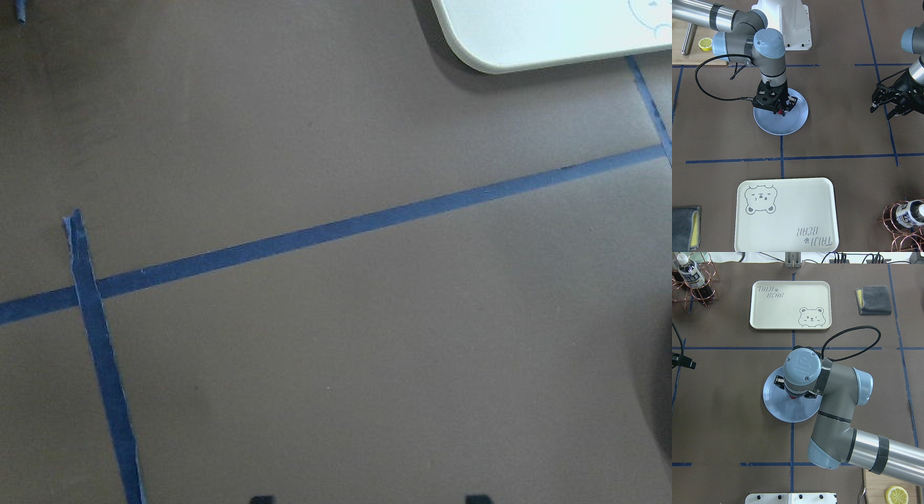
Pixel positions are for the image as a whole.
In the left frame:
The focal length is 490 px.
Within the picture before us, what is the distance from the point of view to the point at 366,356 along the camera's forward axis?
26.4cm

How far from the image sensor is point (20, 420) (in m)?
0.214

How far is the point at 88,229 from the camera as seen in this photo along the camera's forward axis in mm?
239

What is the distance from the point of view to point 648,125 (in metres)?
0.362

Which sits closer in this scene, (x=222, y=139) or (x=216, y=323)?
(x=216, y=323)

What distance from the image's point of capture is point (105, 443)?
221 millimetres

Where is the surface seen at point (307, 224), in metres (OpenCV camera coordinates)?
(-0.016, -0.017, 0.271)

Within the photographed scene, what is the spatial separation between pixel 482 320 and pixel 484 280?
0.024 m

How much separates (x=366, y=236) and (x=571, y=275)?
140 millimetres

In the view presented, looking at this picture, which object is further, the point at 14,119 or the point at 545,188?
the point at 545,188

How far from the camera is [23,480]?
0.689ft

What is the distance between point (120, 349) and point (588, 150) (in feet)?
1.053

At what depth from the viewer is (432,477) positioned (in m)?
0.260

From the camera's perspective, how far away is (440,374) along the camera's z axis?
0.897 feet

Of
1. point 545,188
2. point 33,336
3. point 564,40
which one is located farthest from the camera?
point 564,40

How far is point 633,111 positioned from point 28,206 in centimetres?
39.8

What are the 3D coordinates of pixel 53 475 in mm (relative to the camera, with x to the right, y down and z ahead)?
(-124, 97, 213)
